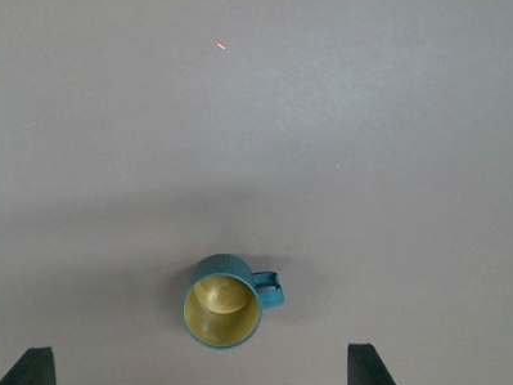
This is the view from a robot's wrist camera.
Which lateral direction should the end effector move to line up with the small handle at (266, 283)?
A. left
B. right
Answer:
B
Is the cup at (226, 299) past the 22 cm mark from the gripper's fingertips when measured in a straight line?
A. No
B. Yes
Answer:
B
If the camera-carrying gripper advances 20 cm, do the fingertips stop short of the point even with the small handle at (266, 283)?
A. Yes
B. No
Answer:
A
